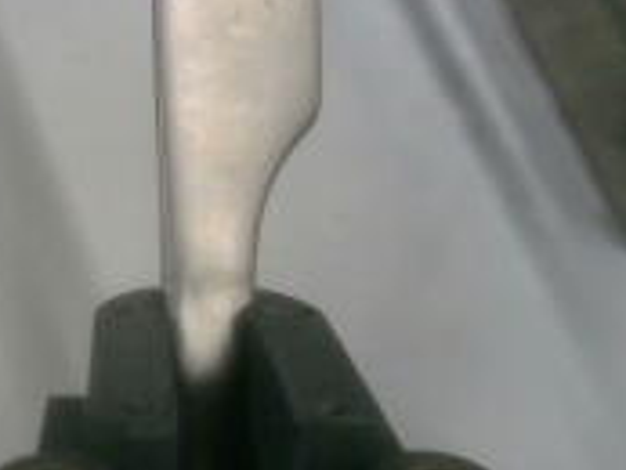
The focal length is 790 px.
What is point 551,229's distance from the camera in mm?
206

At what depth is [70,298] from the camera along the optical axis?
16.6 cm

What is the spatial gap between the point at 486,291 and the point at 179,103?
0.379 ft

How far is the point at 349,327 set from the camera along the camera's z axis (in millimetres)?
183

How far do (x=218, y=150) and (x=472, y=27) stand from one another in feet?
0.45

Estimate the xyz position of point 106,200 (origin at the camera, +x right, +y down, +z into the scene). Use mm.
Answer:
(-47, -8, 176)

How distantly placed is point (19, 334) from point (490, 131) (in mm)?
125

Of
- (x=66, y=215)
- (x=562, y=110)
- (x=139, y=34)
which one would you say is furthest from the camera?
(x=562, y=110)

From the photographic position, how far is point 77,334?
0.538 feet

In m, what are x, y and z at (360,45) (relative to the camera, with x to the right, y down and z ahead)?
(0.010, -0.047, 0.208)

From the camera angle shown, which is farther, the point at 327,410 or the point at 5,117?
the point at 5,117

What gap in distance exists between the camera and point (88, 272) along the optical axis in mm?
169

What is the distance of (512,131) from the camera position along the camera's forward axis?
212mm

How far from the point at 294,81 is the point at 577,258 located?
123 millimetres

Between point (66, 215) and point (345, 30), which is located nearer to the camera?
point (66, 215)

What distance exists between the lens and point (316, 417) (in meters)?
0.07

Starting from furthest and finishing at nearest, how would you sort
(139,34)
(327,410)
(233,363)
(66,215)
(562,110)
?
1. (562,110)
2. (139,34)
3. (66,215)
4. (233,363)
5. (327,410)

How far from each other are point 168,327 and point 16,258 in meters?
0.09

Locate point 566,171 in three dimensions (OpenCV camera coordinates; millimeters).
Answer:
(60, -15, 212)

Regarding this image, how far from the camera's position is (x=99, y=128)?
7.13 inches

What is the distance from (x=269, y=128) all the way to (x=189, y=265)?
2.0 centimetres

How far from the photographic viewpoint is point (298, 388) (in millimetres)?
78
